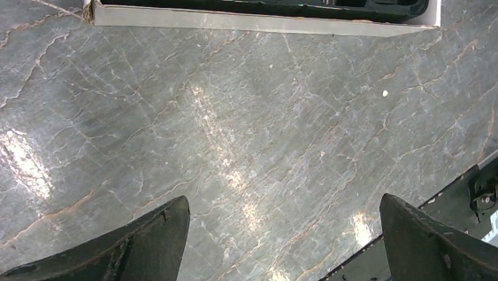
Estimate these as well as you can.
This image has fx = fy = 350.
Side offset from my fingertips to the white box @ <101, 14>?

108 millimeters to the left.

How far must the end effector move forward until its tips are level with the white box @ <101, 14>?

113 millimeters.

